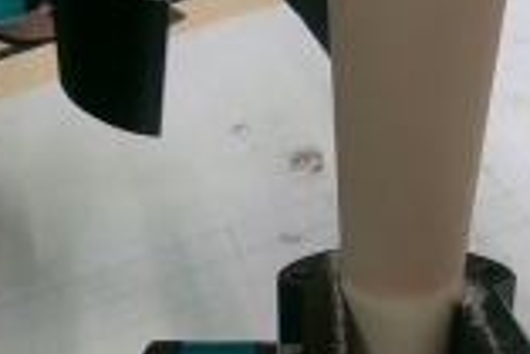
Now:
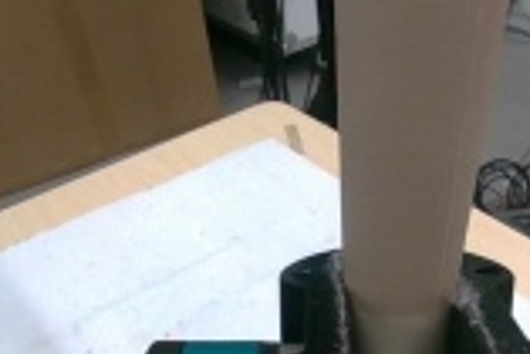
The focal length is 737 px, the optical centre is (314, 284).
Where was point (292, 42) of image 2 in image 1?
out of view
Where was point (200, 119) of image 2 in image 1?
out of view
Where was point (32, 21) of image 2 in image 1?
out of view
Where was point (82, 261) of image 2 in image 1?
hidden
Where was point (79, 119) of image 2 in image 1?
out of view
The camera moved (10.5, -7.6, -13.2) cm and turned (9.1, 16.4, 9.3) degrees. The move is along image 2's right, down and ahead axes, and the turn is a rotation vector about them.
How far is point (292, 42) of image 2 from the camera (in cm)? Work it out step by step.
Match in image 1: out of view, so can't triangulate
Depth ≈ 218.3 cm
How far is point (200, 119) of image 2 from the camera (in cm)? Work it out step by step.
Match in image 1: out of view, so can't triangulate
Depth ≈ 219.6 cm
